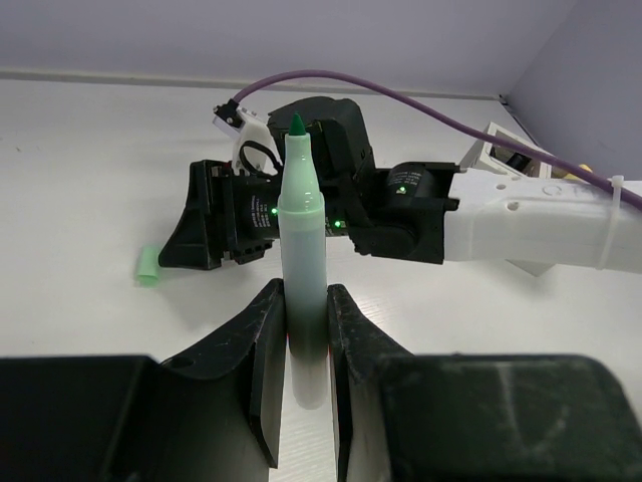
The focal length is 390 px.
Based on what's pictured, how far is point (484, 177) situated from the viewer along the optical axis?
306mm

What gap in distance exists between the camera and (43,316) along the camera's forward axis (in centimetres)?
36.9

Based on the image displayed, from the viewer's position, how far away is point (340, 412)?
3.2 centimetres

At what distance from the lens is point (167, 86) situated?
605mm

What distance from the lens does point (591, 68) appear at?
2.590 ft

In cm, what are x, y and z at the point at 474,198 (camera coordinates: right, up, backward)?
(11.0, 3.5, -28.5)

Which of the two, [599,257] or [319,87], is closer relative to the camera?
[599,257]

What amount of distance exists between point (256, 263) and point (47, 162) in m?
0.28

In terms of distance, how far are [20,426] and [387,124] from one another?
745 millimetres

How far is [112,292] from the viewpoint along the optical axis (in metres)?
0.40

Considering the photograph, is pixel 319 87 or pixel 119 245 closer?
pixel 119 245

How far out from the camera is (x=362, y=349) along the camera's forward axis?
8.3 centimetres

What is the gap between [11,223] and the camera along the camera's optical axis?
411mm

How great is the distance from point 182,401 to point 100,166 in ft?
1.75

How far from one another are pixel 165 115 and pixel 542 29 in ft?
2.60

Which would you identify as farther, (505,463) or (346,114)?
(346,114)

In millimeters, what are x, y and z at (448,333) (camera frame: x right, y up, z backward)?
(158, -110, -495)

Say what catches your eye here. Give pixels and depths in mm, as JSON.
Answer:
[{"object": "uncapped mint-bodied marker", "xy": [301, 231], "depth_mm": 114}]
